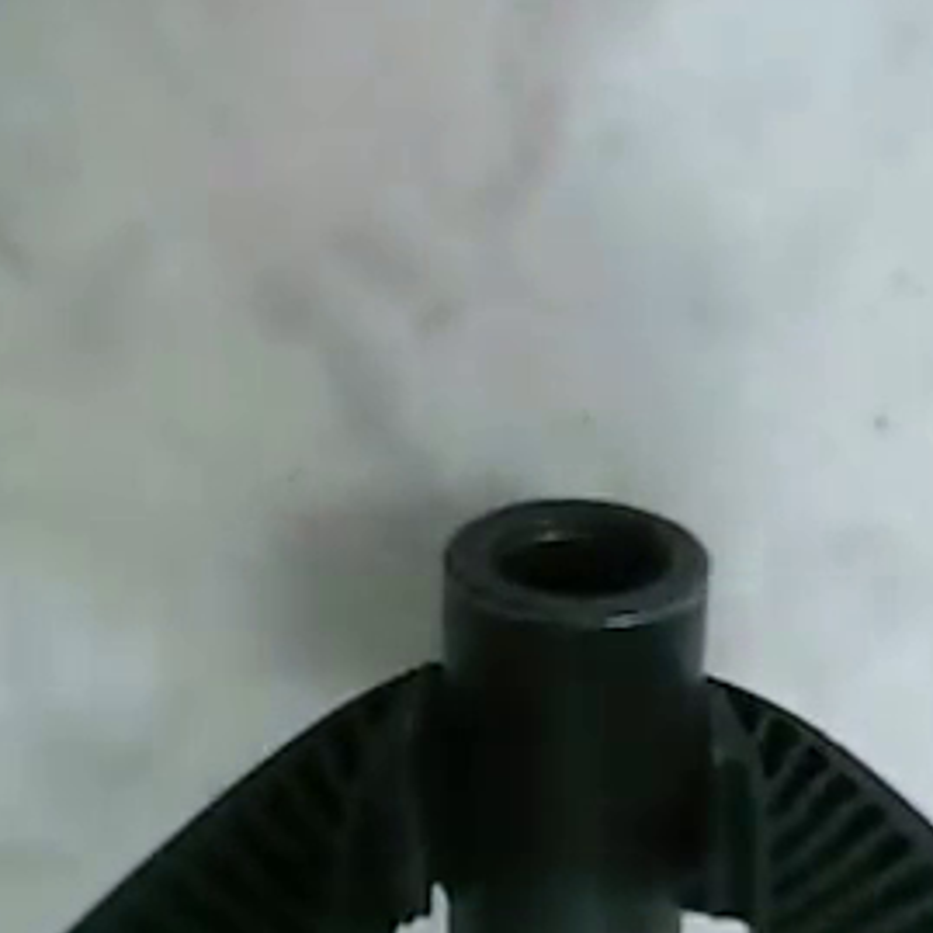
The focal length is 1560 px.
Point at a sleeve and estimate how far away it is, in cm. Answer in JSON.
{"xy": [580, 837], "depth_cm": 11.3}
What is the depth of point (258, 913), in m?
0.097
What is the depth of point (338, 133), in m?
0.115
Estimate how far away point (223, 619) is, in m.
0.127
